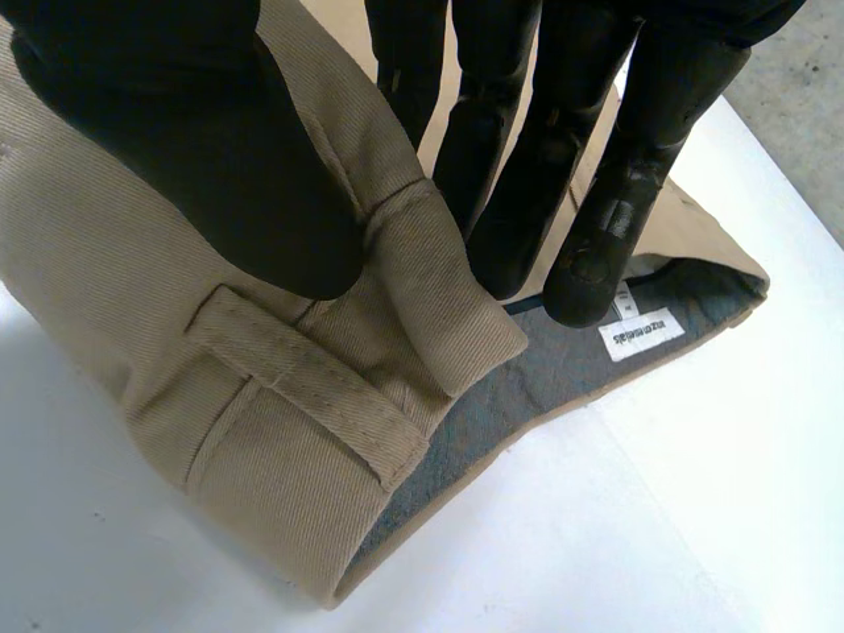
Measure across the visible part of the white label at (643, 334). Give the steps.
Physical span ≈ 1.7 cm
Edges: (636, 317), (649, 349)
Span in the image = √((649 - 636)² + (349 - 317)²) = 35 px
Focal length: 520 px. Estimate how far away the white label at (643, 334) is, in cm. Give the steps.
Depth = focal length · physical span / span in the image = 520 · 1.7 / 35 = 25.3 cm
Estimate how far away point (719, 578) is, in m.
0.212
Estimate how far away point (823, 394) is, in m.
0.355
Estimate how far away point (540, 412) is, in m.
0.197
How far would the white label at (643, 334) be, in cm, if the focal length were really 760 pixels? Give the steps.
Depth = focal length · physical span / span in the image = 760 · 1.7 / 35 = 36.9 cm
